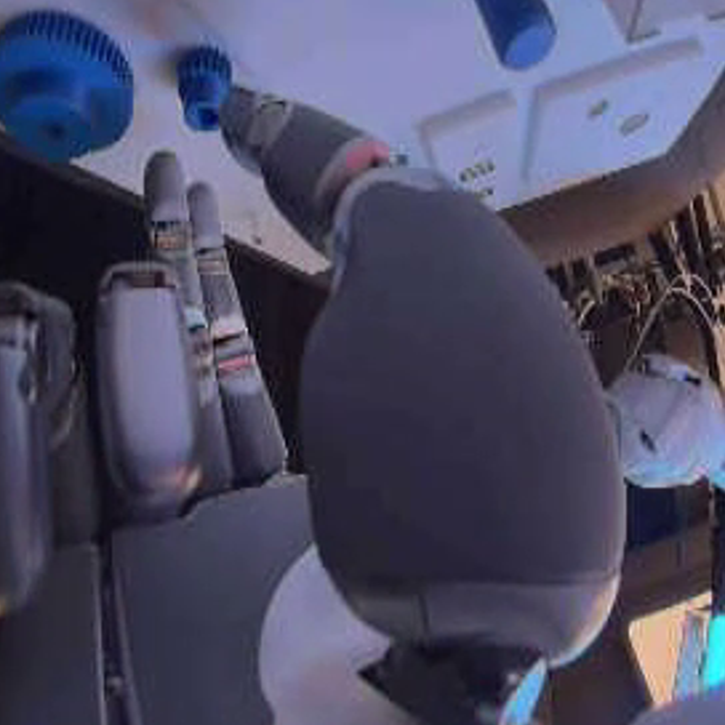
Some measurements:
Of the spot at pixel (x=185, y=153) and the spot at pixel (x=11, y=43), nearest the camera position is the spot at pixel (x=11, y=43).
Of the spot at pixel (x=438, y=22) and the spot at pixel (x=398, y=131), nearest the camera position is the spot at pixel (x=438, y=22).
Of the spot at pixel (x=243, y=67) and the spot at pixel (x=499, y=27), nearest the camera position is the spot at pixel (x=499, y=27).
The 3D distance between the spot at pixel (x=11, y=43) and the spot at pixel (x=379, y=27) comes to 128mm.
The distance between the lens and the spot at pixel (x=379, y=27) is 104mm.
